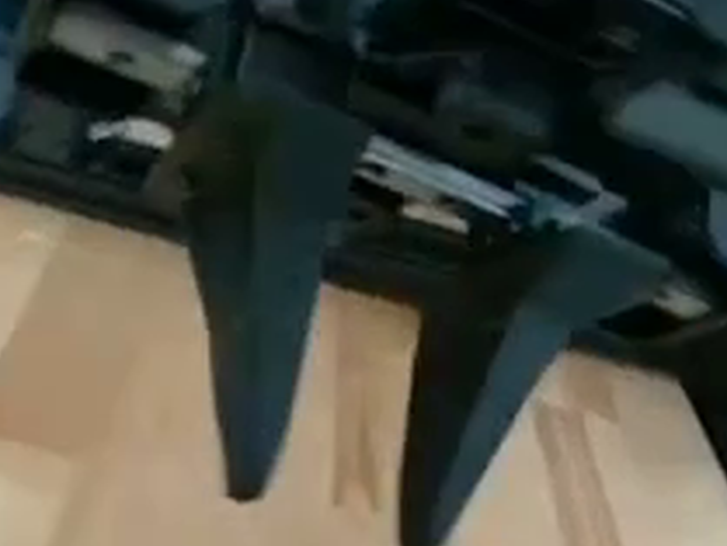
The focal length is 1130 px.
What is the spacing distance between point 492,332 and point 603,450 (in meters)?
0.298

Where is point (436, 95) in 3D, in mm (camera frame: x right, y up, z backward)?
(14, 35, -240)

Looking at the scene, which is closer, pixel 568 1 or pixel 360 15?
pixel 568 1

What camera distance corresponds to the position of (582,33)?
0.722ft

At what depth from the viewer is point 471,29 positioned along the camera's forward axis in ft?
0.769

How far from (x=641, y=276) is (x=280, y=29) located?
94 millimetres

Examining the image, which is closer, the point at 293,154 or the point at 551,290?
the point at 293,154

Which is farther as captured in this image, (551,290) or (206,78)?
(551,290)

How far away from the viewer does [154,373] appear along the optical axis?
1.527 ft

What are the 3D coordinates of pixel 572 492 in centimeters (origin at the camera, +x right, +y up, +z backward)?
(8.7, -9.4, -49.0)

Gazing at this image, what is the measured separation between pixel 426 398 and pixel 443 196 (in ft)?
0.153

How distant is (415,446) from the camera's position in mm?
260

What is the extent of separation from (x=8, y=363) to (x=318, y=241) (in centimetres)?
25.7

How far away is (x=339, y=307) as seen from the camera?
0.572 metres

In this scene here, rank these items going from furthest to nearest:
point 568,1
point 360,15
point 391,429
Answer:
point 391,429 > point 360,15 > point 568,1

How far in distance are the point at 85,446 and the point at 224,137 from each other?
0.213 meters

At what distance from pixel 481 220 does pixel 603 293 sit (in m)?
0.030

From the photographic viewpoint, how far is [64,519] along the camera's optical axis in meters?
0.365

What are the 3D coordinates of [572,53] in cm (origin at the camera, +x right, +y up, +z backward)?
(3.9, 4.1, -23.3)

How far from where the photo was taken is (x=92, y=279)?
519 millimetres

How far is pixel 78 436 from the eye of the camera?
40.9 cm

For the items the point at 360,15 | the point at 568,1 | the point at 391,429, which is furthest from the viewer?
the point at 391,429

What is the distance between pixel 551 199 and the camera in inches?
10.12
